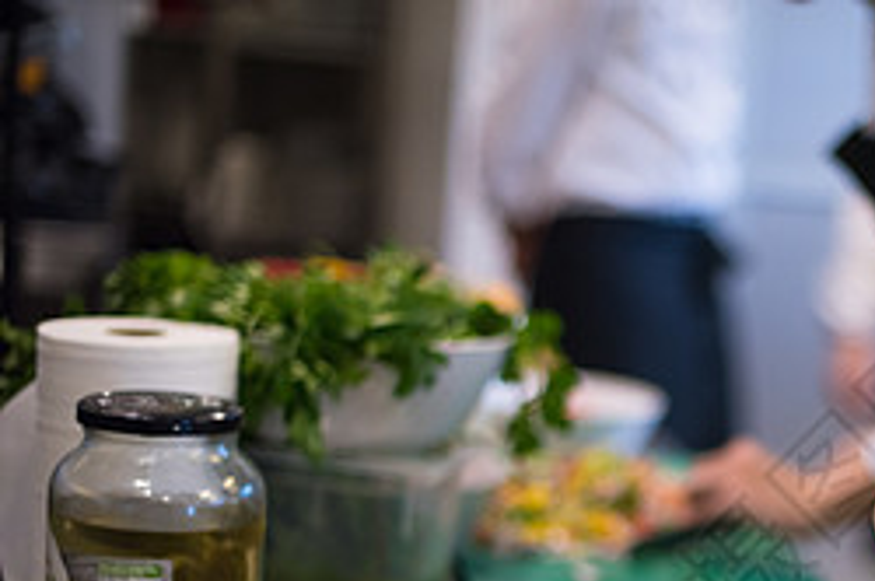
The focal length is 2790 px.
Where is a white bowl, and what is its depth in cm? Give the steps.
Pixel: (407, 414)
Edges: (271, 442), (502, 365)
Size in the image = sqrt((502 - 271)^2 + (442 - 365)^2) = 243 px
True size: about 15.2 cm
Distance from the camera = focal length * true size / size in the image = 2790 * 15.2 / 243 = 174.5 cm
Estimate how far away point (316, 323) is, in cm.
167.4
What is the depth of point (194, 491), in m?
1.42
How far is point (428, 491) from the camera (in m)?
1.75
